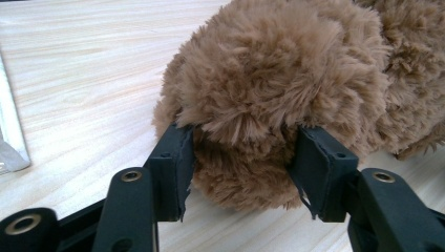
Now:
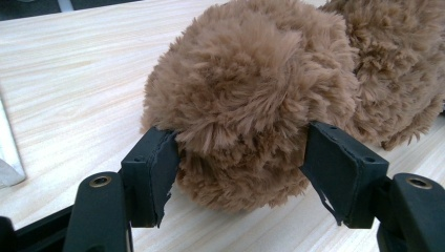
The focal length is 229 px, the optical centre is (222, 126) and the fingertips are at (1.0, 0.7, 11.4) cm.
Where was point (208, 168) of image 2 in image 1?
[228, 162]
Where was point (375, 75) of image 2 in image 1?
[403, 77]
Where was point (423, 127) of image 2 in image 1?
[441, 138]
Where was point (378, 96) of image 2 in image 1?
[404, 100]
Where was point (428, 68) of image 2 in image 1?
out of view
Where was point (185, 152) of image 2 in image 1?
[204, 145]
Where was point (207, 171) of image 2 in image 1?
[226, 165]
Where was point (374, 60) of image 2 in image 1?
[404, 62]
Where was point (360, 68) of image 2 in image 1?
[388, 70]
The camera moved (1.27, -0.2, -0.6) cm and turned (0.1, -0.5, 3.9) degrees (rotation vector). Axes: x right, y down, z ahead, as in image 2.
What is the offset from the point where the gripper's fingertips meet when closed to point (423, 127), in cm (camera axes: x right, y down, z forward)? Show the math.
Match in image 1: (441, 138)
Lens distortion: small
With the camera's turn undone = (441, 138) rotated by (-0.1, 0.5, -3.9) degrees = (445, 123)
Disparity in x = 445 - 423 = 22 px
Pixels from centre = 445 - 222 = 223 px
Depth = (focal length · move right - pixels from centre · move ahead) / disparity = (229 · 1.27 - 223 · (-0.6)) / 22 = (290.83 - (-133.8)) / 22 = 424.63 / 22 = 19.3 cm
Right of the camera ≈ 17.2 cm
Down from the camera ≈ 0.1 cm
Offset = (right, down, depth) - fingertips = (17.2, 0.1, 19.3) - (1.0, 0.7, 11.4) = (16.2, -0.6, 7.9) cm
Would the fingertips close on that exact spot? no
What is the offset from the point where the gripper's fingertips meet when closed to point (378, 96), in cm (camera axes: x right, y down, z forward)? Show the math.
Match in image 1: (404, 100)
Lens distortion: small
With the camera's turn undone = (404, 100) rotated by (-0.1, 0.5, -3.9) degrees = (405, 88)
Disparity in x = 405 - 378 = 27 px
Pixels from centre = 405 - 222 = 183 px
Depth = (focal length · move right - pixels from centre · move ahead) / disparity = (229 · 1.27 - 183 · (-0.6)) / 27 = (290.83 - (-109.8)) / 27 = 400.63 / 27 = 14.8 cm
Right of the camera ≈ 10.2 cm
Down from the camera ≈ -2.0 cm
Offset = (right, down, depth) - fingertips = (10.2, -2.0, 14.8) - (1.0, 0.7, 11.4) = (9.2, -2.7, 3.4) cm
Would the fingertips close on that exact spot? no
